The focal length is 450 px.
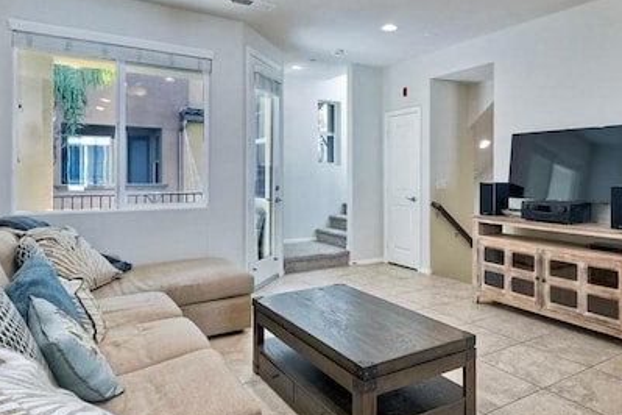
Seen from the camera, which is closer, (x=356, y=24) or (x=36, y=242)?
(x=36, y=242)

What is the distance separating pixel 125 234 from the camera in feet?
13.8

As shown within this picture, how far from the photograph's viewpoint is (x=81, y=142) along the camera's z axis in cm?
411

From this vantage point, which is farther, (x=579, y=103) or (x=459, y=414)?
(x=579, y=103)

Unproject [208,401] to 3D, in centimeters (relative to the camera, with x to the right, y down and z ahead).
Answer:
(-36, 69, 175)

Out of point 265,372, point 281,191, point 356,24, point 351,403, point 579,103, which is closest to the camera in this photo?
point 351,403

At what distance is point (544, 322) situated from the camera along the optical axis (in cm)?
379

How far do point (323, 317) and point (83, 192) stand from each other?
263 cm

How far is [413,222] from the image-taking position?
234 inches

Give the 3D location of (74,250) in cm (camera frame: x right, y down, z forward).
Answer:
(-156, 27, 325)

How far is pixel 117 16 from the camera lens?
404 centimetres

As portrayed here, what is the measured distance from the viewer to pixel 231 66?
179 inches

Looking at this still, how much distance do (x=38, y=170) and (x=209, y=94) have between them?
1.56 m

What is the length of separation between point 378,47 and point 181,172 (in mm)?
2715

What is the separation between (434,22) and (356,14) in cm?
83

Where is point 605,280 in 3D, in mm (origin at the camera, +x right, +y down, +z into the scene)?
(2233, 547, 3250)

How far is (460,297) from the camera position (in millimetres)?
4630

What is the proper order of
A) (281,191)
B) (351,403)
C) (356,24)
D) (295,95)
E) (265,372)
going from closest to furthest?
1. (351,403)
2. (265,372)
3. (356,24)
4. (281,191)
5. (295,95)

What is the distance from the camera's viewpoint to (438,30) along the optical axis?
4.58 meters

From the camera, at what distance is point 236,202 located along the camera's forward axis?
4.67 m

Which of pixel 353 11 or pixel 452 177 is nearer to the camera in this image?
pixel 353 11

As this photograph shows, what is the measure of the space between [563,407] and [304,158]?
18.0 ft

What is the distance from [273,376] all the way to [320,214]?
15.7 ft
